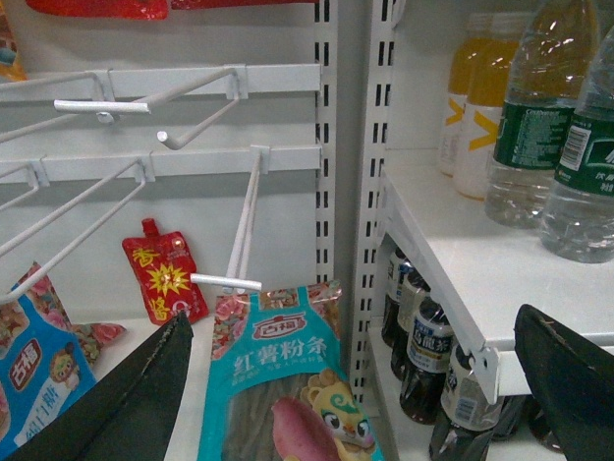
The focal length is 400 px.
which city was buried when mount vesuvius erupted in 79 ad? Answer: pompeii was buried by the eruption, along with nearby towns like herculaneum.
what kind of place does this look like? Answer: it looks like white store-style shelving with metal hooks and packaged goods.
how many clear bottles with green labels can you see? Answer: two
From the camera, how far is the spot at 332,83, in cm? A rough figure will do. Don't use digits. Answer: Fifty-one centimetres
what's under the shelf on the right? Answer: dark cans
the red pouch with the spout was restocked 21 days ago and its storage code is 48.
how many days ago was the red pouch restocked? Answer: it was restocked 21 days ago.
